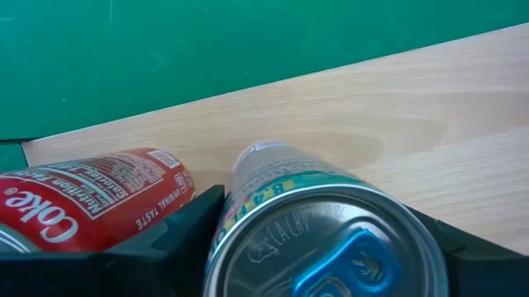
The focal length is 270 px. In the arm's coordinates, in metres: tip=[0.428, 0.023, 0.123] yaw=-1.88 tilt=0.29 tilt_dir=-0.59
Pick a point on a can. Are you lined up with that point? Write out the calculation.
Can: pixel (318, 238)
Where the gripper would land: (291, 197)
Gap right in the image ~ -0.001 m
Gap up in the image ~ 0.002 m
Image right, in the arm's axes = (cos(yaw), sin(yaw)) = (cos(-1.88), sin(-1.88)) = (-0.304, -0.953)
Image up, in the arm's axes = (-sin(yaw), cos(yaw)) = (0.953, -0.304)
Move = gap right * image right + gap up * image up = -0.001 * (-0.304, -0.953) + 0.002 * (0.953, -0.304) = (0.002, 0.000) m
New position = tip + move = (0.428, 0.023) + (0.002, 0.000) = (0.430, 0.023) m
Distance to move = sqrt(0.002**2 + 0.000**2) = 0.002 m
Lined up (within 0.02 m)? 0.002 < 0.02, so yes
